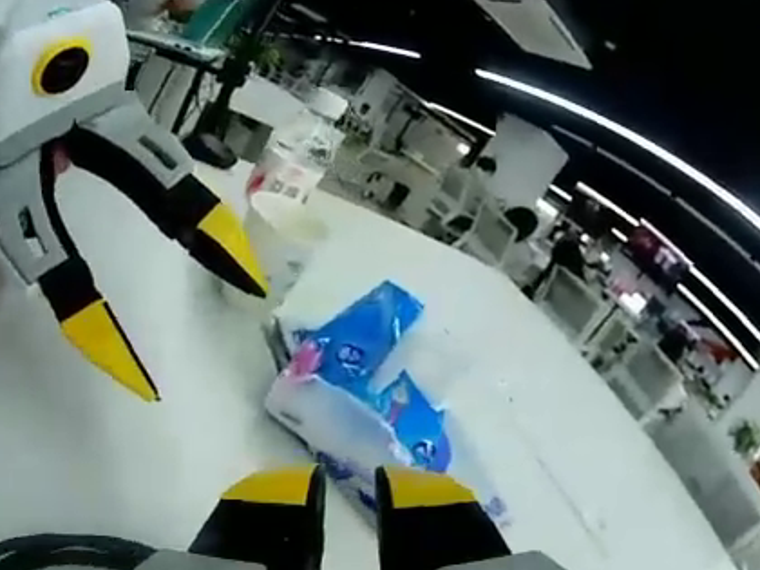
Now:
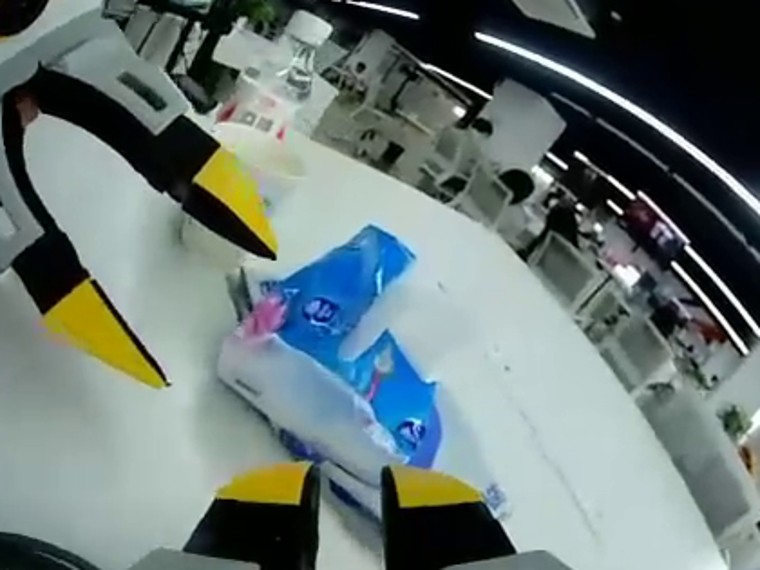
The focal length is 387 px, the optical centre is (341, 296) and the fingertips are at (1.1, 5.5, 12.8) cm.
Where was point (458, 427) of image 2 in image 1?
[465, 448]
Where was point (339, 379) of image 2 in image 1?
[368, 407]
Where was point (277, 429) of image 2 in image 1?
[315, 452]
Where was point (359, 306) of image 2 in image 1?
[381, 351]
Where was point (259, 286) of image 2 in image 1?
[292, 334]
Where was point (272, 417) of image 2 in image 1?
[310, 441]
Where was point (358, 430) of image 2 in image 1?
[382, 448]
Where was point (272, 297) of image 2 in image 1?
[308, 344]
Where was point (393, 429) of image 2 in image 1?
[410, 447]
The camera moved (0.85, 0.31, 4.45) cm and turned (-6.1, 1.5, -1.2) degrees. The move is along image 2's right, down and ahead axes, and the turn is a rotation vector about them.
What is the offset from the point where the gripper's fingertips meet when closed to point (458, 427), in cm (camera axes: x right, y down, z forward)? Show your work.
Match in image 1: (465, 448)
Lens distortion: too large to triangulate
Depth ≈ 25.5 cm
Right of the camera ≈ 8.4 cm
Down from the camera ≈ 9.3 cm
From the fingertips = (right, down, depth) - fingertips = (8.4, 9.3, 25.5) - (1.1, 5.5, 12.8) = (7.3, 3.8, 12.7) cm
Between the fingers? no
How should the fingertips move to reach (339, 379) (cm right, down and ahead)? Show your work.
Match in image 1: (368, 407)
Lens distortion: too large to triangulate
Depth ≈ 16.0 cm
Right of the camera = (x - centre x) × depth / focal length = (339 - 341) × 16.0 / 387 = -0.1 cm
Down from the camera = (y - centre y) × depth / focal length = (379 - 296) × 16.0 / 387 = 3.4 cm
From the fingertips = (right, down, depth) - fingertips = (-0.1, 3.4, 16.0) - (1.1, 5.5, 12.8) = (-1.2, -2.1, 3.2) cm
Between the fingers? no
